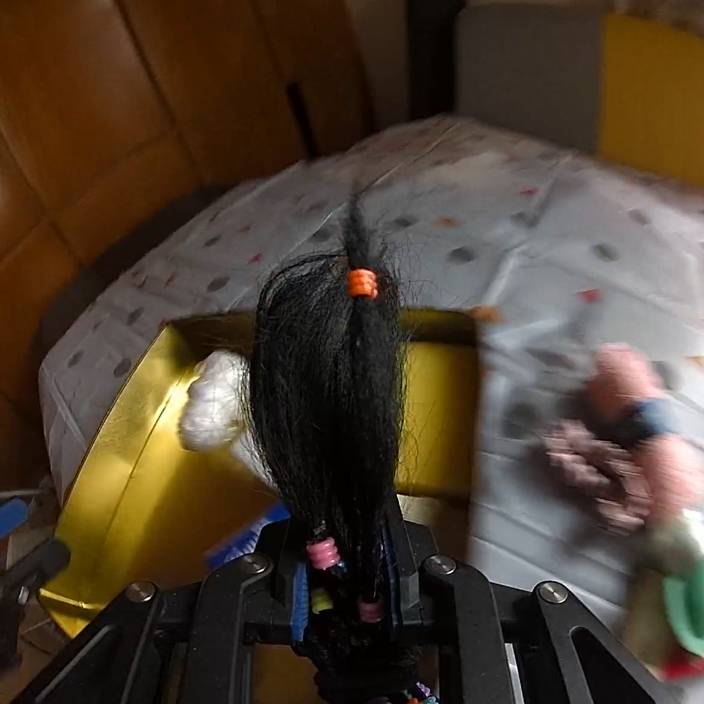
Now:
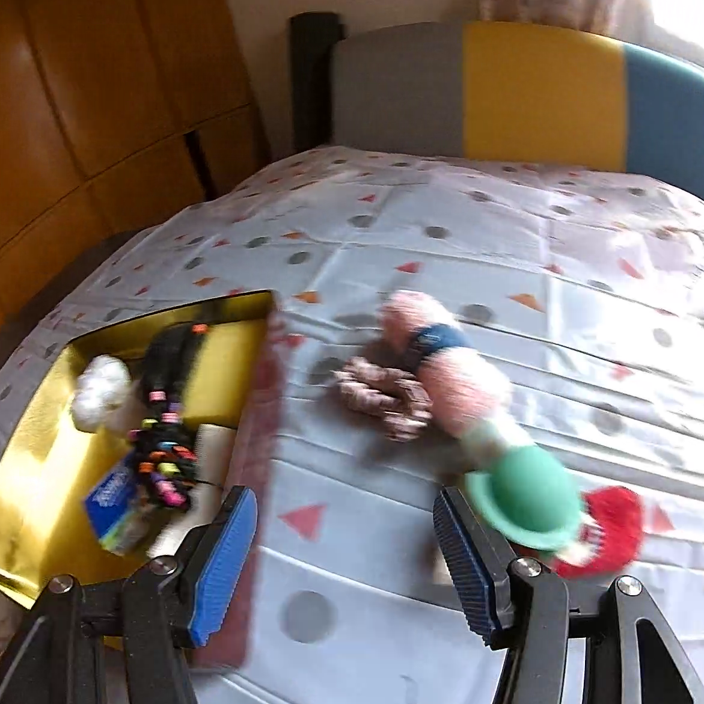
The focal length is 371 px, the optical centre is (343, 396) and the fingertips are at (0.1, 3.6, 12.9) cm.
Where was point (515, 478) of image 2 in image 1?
out of view
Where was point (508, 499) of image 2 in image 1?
[694, 611]
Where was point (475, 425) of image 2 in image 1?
[677, 526]
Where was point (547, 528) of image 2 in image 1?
out of view
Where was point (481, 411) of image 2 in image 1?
[684, 512]
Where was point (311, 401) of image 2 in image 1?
[509, 460]
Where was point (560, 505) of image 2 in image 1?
out of view
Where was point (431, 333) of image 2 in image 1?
[648, 411]
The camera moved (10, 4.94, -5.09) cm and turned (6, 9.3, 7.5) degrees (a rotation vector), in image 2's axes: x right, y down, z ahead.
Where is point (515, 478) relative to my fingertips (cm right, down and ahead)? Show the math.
Same point in image 1: out of view, so can't triangulate
Depth by eye ≈ 17.2 cm
Right of the camera ≈ 8.8 cm
Down from the camera ≈ 4.2 cm
From the fingertips = (right, down, depth) − fingertips = (8.8, 4.2, 17.2) − (0.1, 3.6, 12.9) = (8.7, 0.6, 4.3) cm
Between the fingers? no
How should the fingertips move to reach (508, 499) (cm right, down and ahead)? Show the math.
Same point in image 1: (694, 611)
Lens distortion: too large to triangulate
Depth by eye ≈ 17.0 cm
Right of the camera ≈ 8.4 cm
Down from the camera ≈ 5.2 cm
From the fingertips = (right, down, depth) − fingertips = (8.4, 5.2, 17.0) − (0.1, 3.6, 12.9) = (8.3, 1.6, 4.1) cm
Between the fingers? no
